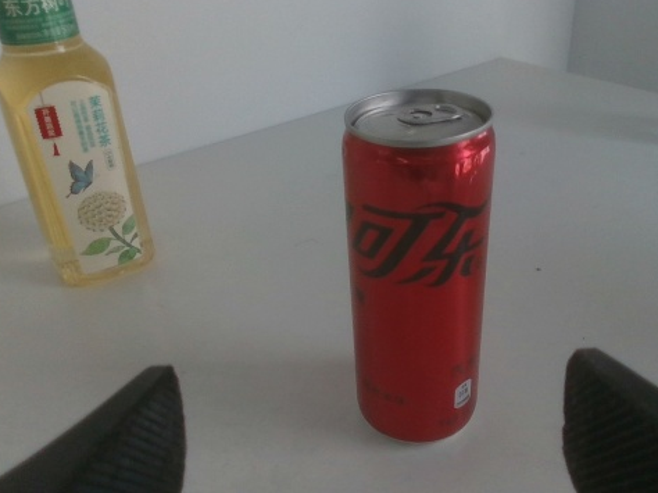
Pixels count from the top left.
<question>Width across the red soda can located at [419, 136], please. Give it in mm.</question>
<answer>52</answer>
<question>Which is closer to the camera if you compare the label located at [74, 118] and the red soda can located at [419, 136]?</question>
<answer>red soda can</answer>
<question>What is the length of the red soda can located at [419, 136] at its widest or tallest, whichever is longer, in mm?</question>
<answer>150</answer>
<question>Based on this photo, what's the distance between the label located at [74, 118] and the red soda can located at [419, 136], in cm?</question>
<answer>22.9</answer>
